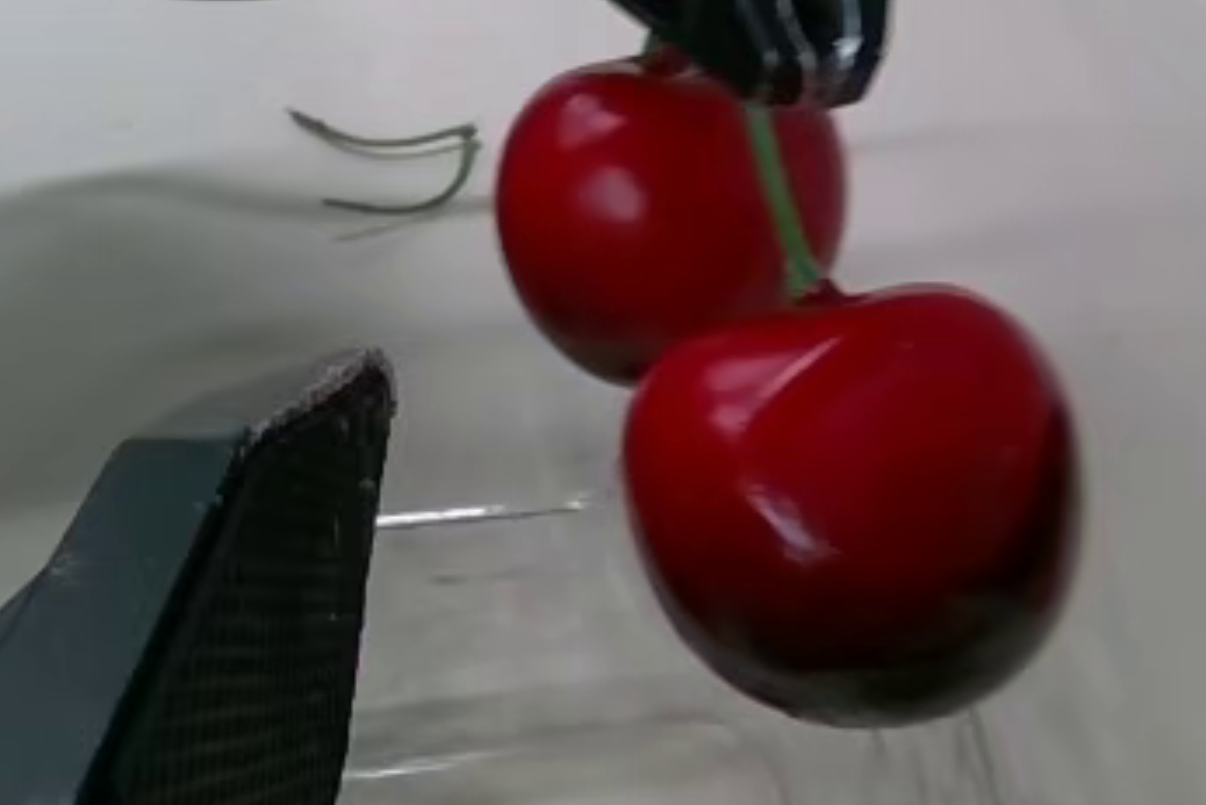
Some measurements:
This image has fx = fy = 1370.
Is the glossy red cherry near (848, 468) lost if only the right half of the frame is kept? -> No.
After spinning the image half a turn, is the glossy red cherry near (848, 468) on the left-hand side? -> Yes.
